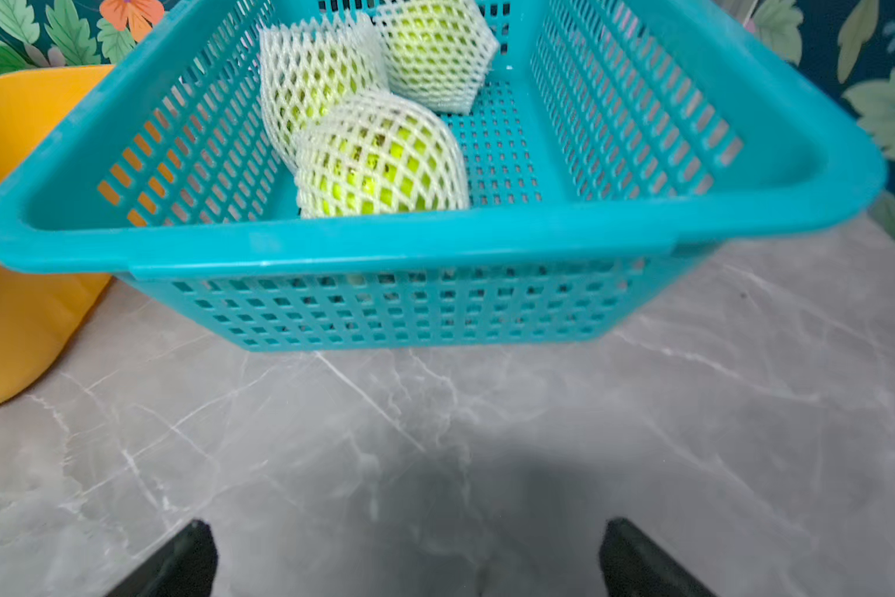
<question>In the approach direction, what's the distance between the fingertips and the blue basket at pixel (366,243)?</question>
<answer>0.037 m</answer>
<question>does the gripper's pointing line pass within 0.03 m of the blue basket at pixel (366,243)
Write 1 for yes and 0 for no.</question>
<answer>0</answer>
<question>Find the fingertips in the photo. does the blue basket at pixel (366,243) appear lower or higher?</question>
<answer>higher</answer>
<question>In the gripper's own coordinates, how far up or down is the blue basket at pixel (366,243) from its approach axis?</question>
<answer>0.058 m up</answer>
